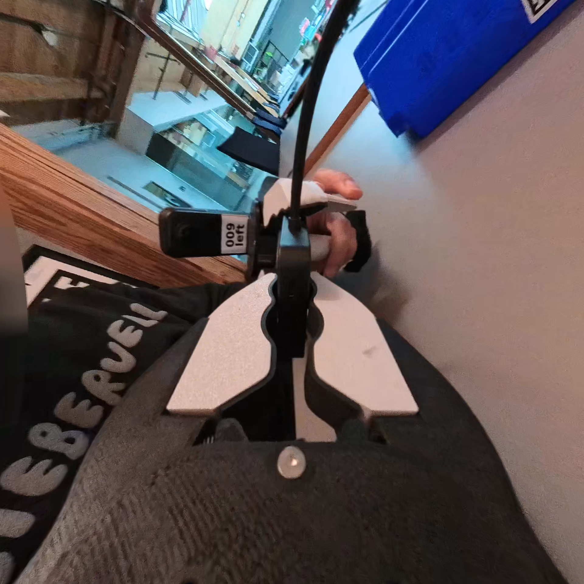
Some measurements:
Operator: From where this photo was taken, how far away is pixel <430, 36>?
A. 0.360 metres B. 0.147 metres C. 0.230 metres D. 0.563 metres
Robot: C
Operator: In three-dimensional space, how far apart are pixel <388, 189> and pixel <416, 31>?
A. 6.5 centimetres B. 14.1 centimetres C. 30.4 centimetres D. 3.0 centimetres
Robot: B
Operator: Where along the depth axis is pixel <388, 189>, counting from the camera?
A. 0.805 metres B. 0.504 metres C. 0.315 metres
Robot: C
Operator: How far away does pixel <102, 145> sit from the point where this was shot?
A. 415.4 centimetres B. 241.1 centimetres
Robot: A
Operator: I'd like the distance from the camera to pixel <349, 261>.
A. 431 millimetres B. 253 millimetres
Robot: B
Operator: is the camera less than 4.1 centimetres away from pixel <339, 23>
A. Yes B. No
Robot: B
